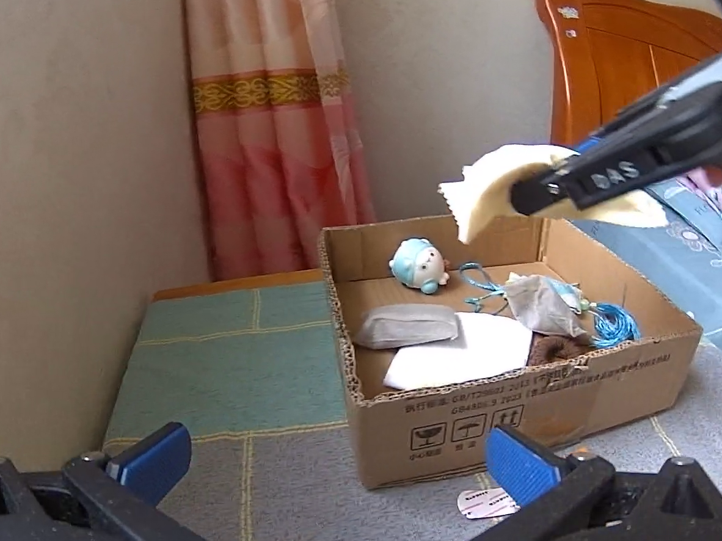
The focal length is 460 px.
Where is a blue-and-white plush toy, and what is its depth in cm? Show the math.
Position in the image: (416, 264)
Edges: (398, 246), (439, 286)
Span in the image = sqrt((439 - 398)**2 + (286 - 246)**2) = 57 px
Physical span ~ 5.3 cm
Distance = focal length * physical span / span in the image = 460 * 5.3 / 57 = 42.8 cm
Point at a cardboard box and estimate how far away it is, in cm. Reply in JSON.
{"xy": [420, 434], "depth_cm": 23.8}
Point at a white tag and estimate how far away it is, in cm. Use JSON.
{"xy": [491, 503], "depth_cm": 24.5}
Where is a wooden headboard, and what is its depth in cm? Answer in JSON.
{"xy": [617, 43], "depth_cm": 93.1}
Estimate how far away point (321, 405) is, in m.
0.33
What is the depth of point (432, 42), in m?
1.04
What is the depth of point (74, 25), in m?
0.28
